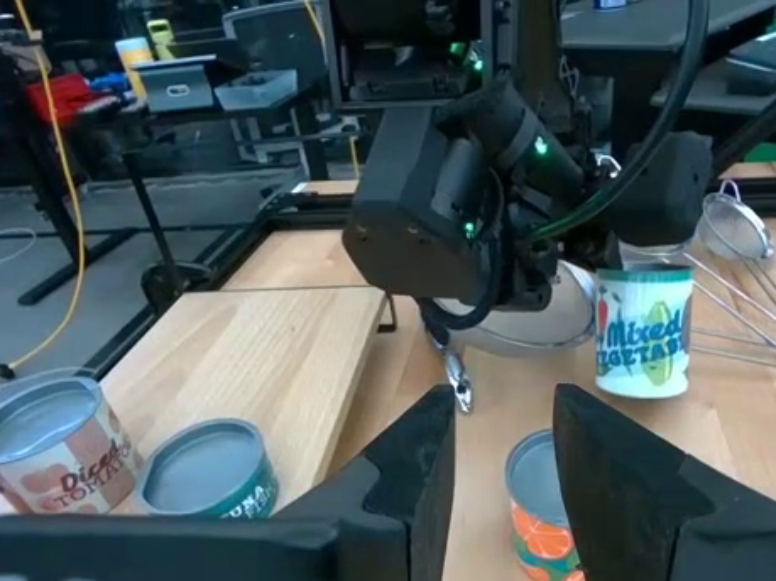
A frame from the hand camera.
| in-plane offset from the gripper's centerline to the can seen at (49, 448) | left: 21.1 centimetres; down: 10.2 centimetres |
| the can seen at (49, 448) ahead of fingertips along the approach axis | 13.4 centimetres |
